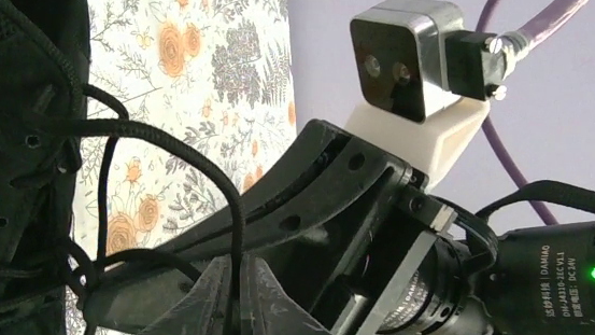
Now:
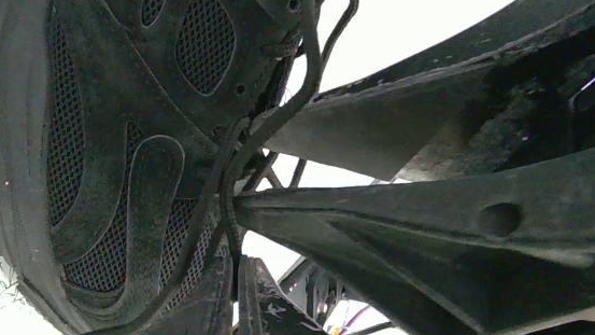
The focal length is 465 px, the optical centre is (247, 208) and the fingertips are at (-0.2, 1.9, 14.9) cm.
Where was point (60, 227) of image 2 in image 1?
out of view
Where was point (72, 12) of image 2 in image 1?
out of view
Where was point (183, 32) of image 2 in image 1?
out of view
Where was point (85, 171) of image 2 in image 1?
out of view
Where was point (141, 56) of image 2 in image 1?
out of view
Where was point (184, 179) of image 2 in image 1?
out of view
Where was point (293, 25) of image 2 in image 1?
[40, 158]
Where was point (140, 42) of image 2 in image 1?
out of view
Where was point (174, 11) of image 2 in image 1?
out of view
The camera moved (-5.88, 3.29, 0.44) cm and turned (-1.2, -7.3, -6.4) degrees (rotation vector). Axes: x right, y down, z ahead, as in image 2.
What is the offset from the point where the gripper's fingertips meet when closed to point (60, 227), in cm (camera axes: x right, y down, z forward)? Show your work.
In image 1: out of view, so can't triangulate
Depth by eye ~ 15.2 cm
Right of the camera = (x - centre x) * depth / focal length = (60 - 247) * 15.2 / 465 = -6.1 cm
Down from the camera = (y - centre y) * depth / focal length = (227 - 208) * 15.2 / 465 = 0.6 cm
Offset = (right, down, depth) - fingertips = (-6.1, 0.6, 15.2) - (-0.2, 1.9, 14.9) = (-5.9, -1.3, 0.3) cm
If I closed now, would that point be between the fingertips? no
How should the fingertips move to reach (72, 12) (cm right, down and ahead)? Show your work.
In image 1: out of view, so can't triangulate
Depth by eye ~ 14.1 cm
Right of the camera = (x - centre x) * depth / focal length = (72 - 247) * 14.1 / 465 = -5.3 cm
Down from the camera = (y - centre y) * depth / focal length = (12 - 208) * 14.1 / 465 = -5.9 cm
Offset = (right, down, depth) - fingertips = (-5.3, -5.9, 14.1) - (-0.2, 1.9, 14.9) = (-5.1, -7.8, -0.8) cm
If I closed now, would that point be between the fingertips? no
